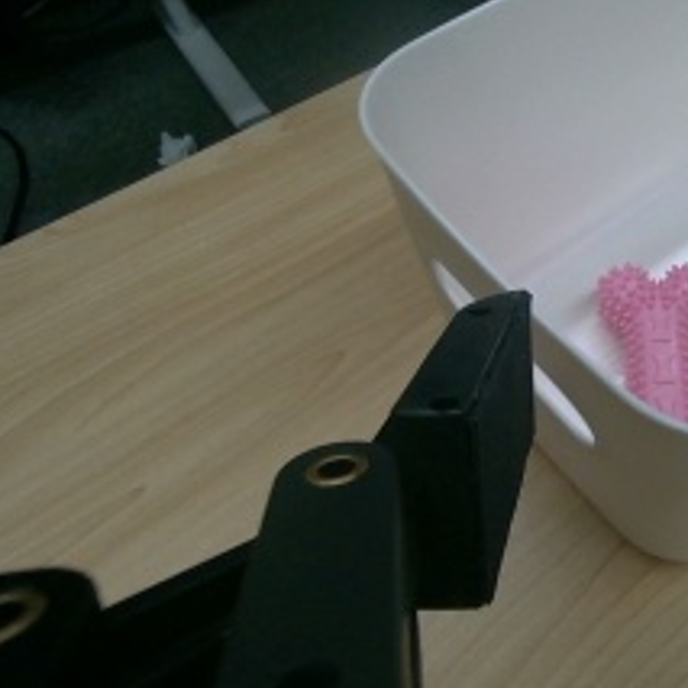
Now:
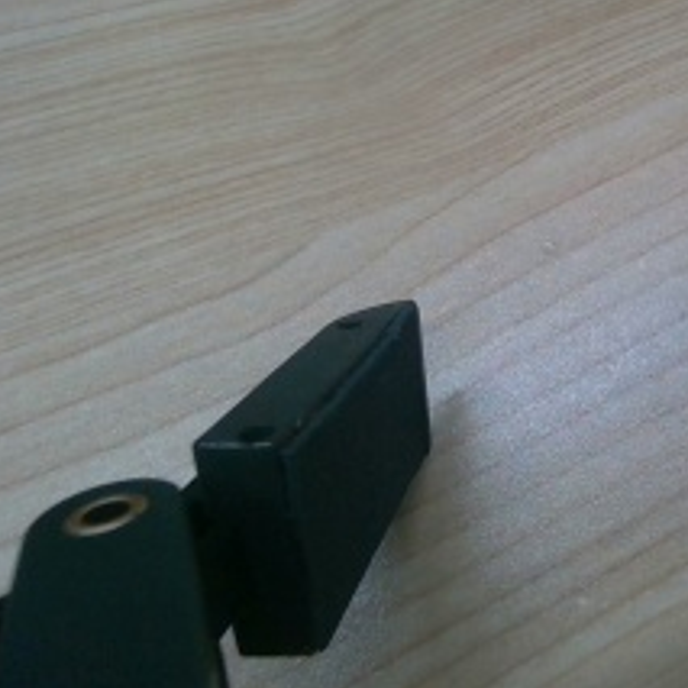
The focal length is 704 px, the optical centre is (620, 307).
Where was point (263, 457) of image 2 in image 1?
on the gripper
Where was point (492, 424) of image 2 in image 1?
out of view
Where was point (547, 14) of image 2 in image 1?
hidden
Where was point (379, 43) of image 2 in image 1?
hidden
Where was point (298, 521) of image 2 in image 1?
on the gripper
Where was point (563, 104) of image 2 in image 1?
[455, 659]
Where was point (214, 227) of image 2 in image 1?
out of view
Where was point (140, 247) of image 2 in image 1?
out of view
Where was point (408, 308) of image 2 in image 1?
on the gripper
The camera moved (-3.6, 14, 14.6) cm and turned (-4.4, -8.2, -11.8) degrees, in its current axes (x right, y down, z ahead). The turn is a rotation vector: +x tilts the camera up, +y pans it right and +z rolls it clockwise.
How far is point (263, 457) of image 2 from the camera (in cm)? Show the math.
Match in image 1: it moves with the camera, so can't triangulate
Estimated depth ≈ 6.2 cm
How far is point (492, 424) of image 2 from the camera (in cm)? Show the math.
Match in image 1: out of view, so can't triangulate
Estimated depth ≈ 10.6 cm
